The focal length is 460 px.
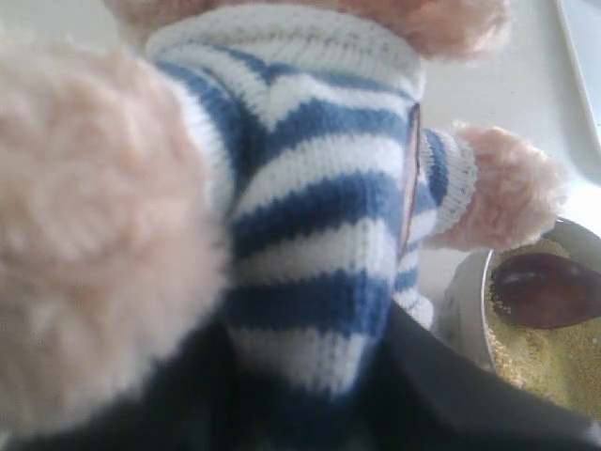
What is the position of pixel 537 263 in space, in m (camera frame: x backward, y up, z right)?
(-0.246, -0.031, 0.126)

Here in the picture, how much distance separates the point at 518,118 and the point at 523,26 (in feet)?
0.427

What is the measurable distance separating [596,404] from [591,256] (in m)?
0.081

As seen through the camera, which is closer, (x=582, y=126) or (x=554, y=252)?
(x=554, y=252)

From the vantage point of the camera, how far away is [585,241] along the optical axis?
0.269 metres

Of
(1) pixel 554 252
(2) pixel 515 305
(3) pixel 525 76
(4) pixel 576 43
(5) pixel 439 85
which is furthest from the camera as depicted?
(4) pixel 576 43

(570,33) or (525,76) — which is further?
(570,33)

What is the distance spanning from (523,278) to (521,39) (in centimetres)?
30.6

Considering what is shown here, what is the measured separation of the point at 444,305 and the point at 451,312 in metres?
0.013

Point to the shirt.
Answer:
(310,235)

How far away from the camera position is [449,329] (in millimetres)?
233

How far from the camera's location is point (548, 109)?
16.61 inches

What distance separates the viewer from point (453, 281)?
0.253m

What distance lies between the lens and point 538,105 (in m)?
0.417

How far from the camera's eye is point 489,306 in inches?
9.68

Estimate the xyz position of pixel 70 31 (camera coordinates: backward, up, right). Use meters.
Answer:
(-0.268, 0.099, -0.130)

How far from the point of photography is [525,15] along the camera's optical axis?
478mm

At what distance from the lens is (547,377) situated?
243 mm
